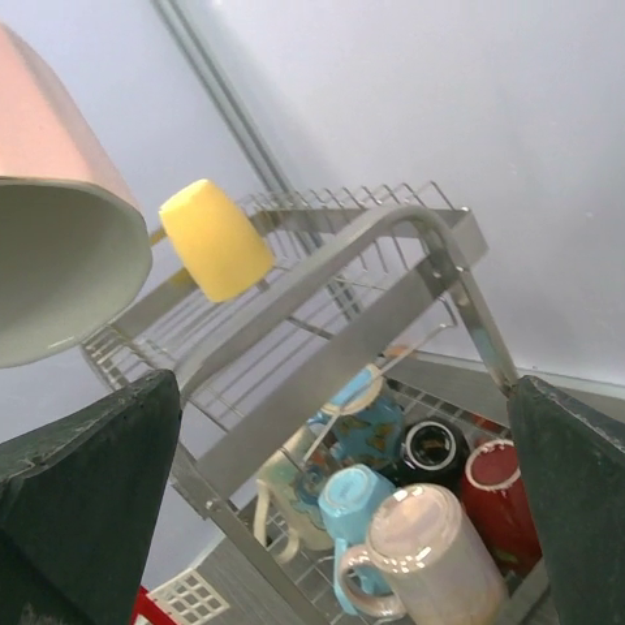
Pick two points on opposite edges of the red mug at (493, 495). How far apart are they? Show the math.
Physical span ~ 11.2 cm
Edge pixels: (481, 446), (513, 571)
Apparent span = sqrt((513 - 481)**2 + (571 - 446)**2) = 129 px
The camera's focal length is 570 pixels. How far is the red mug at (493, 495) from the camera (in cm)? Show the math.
Depth = focal length * physical span / apparent span = 570 * 11.2 / 129 = 49.5 cm
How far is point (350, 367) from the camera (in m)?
0.327
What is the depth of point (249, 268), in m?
0.549
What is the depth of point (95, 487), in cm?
10.1
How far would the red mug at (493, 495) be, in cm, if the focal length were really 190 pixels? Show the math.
Depth = focal length * physical span / apparent span = 190 * 11.2 / 129 = 16.5 cm
